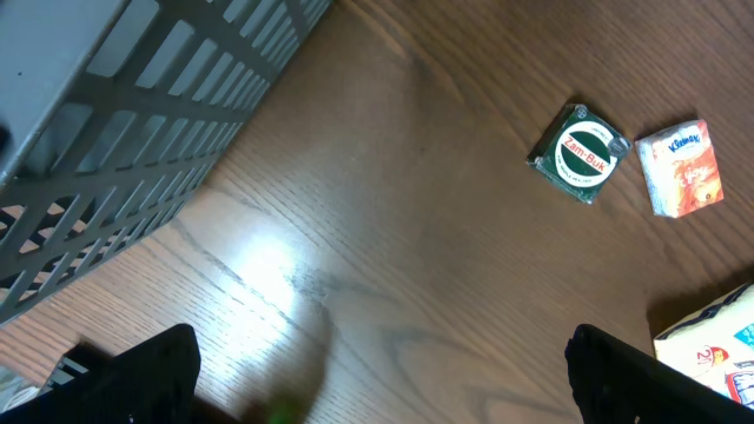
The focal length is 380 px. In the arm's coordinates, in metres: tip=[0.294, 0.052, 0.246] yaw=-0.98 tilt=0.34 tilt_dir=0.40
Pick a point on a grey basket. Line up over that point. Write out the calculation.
Grey basket: pixel (132, 105)
Where the gripper would land: (359, 215)
Gap right in the image ≈ -0.085 m
Gap up in the image ≈ 0.067 m
Image right, in the arm's axes = (cos(yaw), sin(yaw)) = (cos(-0.98), sin(-0.98)) = (0.557, -0.830)
Image up, in the arm's axes = (-sin(yaw), cos(yaw)) = (0.830, 0.557)
Move = gap right × image right + gap up × image up = -0.085 × (0.557, -0.830) + 0.067 × (0.830, 0.557) = (0.008, 0.108) m
New position = tip + move = (0.294, 0.052) + (0.008, 0.108) = (0.302, 0.160) m
Length of the move = √(0.008² + 0.108²) = 0.108 m
Lined up already (within 0.02 m)? 0.108 ≥ 0.02, so no
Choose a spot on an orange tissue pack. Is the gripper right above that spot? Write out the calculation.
Orange tissue pack: pixel (676, 152)
Where the gripper would land: (359, 215)
Gap right in the image ≈ 0.268 m
Gap up in the image ≈ 0.060 m
Image right, in the arm's axes = (cos(yaw), sin(yaw)) = (cos(-0.98), sin(-0.98)) = (0.557, -0.830)
Image up, in the arm's axes = (-sin(yaw), cos(yaw)) = (0.830, 0.557)
Move = gap right × image right + gap up × image up = 0.268 × (0.557, -0.830) + 0.060 × (0.830, 0.557) = (0.199, -0.189) m
New position = tip + move = (0.294, 0.052) + (0.199, -0.189) = (0.493, -0.137) m
Length of the move = √(0.199² + (-0.189)²) = 0.274 m
Lined up (within 0.02 m)? 0.274 ≥ 0.02, so no
